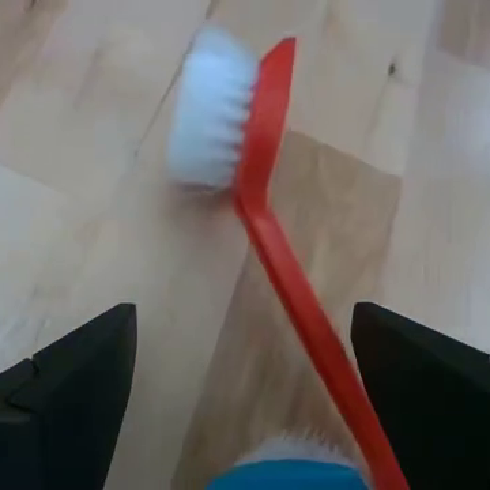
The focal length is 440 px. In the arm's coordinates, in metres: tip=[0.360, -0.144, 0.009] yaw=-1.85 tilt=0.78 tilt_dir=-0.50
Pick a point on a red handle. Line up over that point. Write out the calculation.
Red handle: pixel (293, 294)
Where the gripper would land: (229, 341)
Gap right in the image ≈ 0.012 m
Gap up in the image ≈ 0.009 m
Image right, in the arm's axes = (cos(yaw), sin(yaw)) = (cos(-1.85), sin(-1.85)) = (-0.276, -0.961)
Image up, in the arm's axes = (-sin(yaw), cos(yaw)) = (0.961, -0.276)
Move = gap right × image right + gap up × image up = 0.012 × (-0.276, -0.961) + 0.009 × (0.961, -0.276) = (0.005, -0.014) m
Target = tip + move = (0.360, -0.144) + (0.005, -0.014) = (0.365, -0.158) m
Length of the move = √(0.005² + (-0.014)²) = 0.015 m
Lined up already (within 0.02 m)? 0.015 < 0.02, so yes
